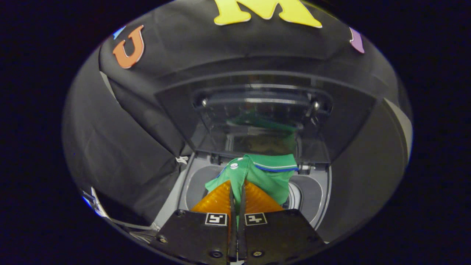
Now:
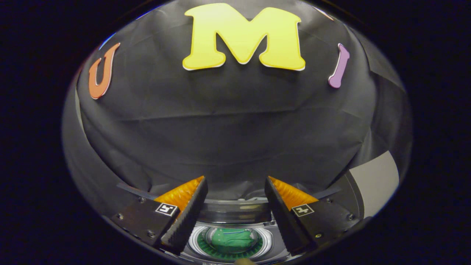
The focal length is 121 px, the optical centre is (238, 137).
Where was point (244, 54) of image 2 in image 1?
[266, 12]
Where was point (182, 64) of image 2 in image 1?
[214, 21]
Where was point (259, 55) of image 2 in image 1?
[279, 14]
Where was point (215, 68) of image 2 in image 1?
[243, 22]
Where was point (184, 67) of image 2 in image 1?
[215, 23]
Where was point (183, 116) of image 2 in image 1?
[219, 62]
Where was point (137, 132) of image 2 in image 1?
[174, 84]
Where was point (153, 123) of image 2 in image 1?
[190, 72]
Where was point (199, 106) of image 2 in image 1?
[234, 51]
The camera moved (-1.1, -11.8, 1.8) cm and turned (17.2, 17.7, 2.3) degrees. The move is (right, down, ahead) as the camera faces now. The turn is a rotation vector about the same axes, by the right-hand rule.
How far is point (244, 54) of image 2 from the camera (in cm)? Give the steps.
Same point in image 1: (266, 12)
Lens distortion: too large to triangulate
Depth by eye ≈ 24.7 cm
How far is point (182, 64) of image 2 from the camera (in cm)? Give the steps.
Same point in image 1: (214, 21)
Lens distortion: too large to triangulate
Depth by eye ≈ 24.3 cm
